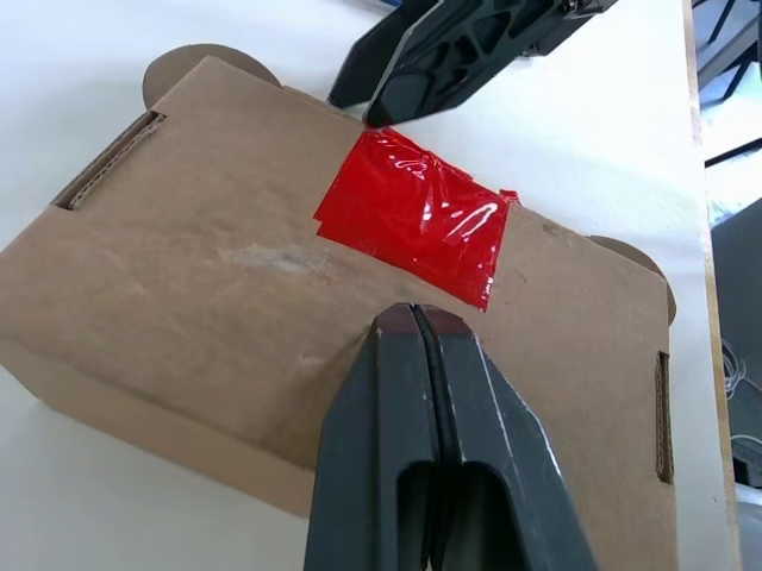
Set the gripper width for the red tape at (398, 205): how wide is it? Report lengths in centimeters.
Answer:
4.6cm
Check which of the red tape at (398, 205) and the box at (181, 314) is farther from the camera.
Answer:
the red tape
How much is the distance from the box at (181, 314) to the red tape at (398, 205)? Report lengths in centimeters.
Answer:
5.8cm
